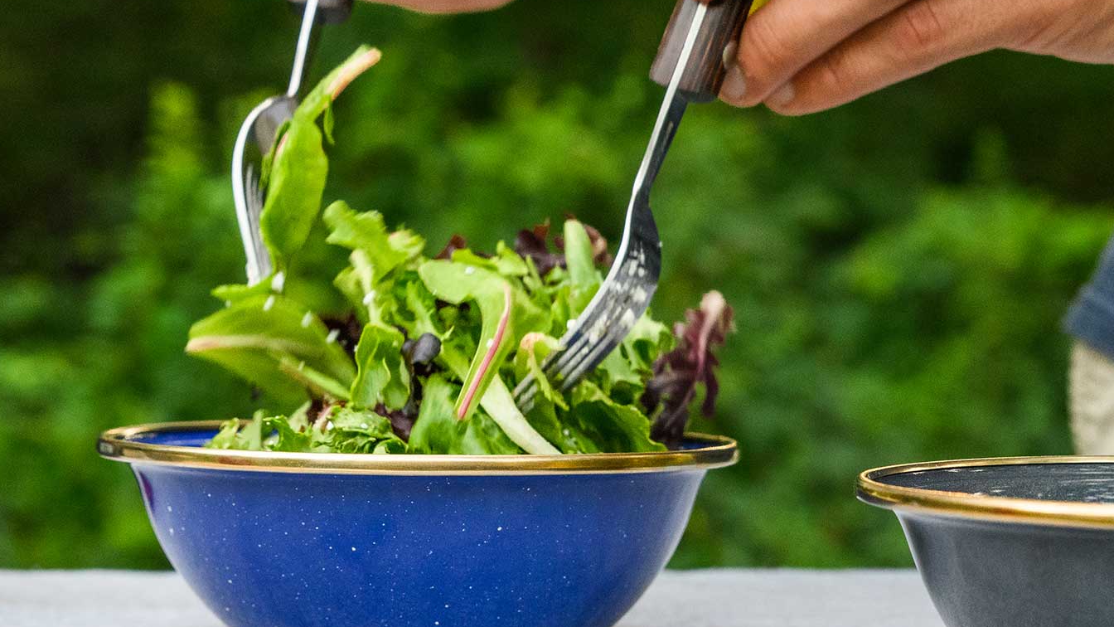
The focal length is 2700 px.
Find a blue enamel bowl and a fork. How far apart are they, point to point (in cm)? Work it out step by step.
Blue enamel bowl: at (411, 549), depth ~ 63.1 cm
Fork: at (686, 85), depth ~ 65.9 cm
Offset across the image ~ 12.9 cm
Depth offset = 65.9 - 63.1 = 2.8 cm
Total distance = sqrt(offset across the image**2 + depth offset**2) = sqrt(12.9**2 + 2.8**2) = 13.2 cm
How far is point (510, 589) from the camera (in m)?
0.639
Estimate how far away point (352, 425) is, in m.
0.657
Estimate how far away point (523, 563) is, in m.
0.637
